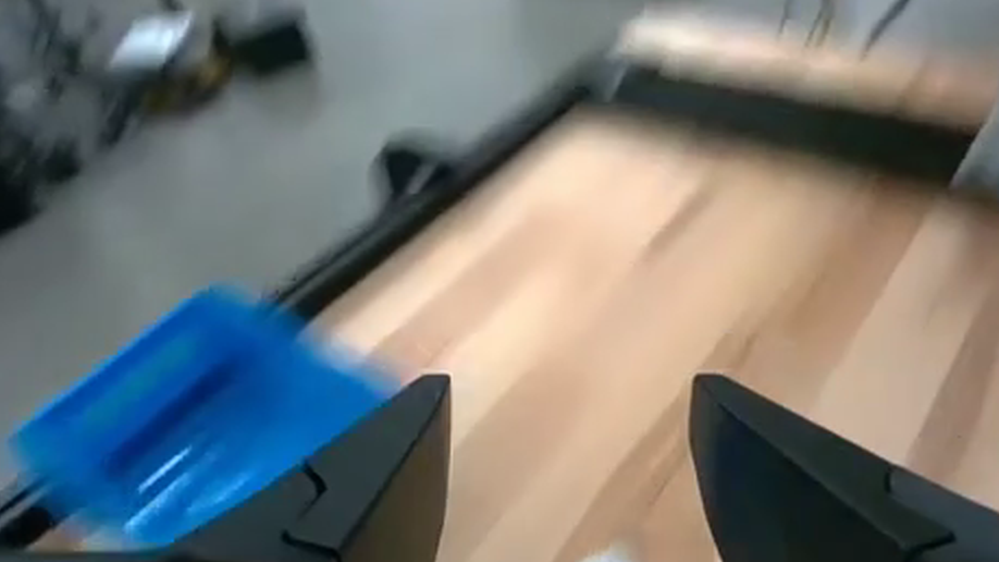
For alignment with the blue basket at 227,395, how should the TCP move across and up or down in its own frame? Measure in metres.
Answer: Left 0.169 m, then down 0.140 m.
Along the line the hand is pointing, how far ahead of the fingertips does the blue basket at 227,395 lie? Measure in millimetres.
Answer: 250 mm.
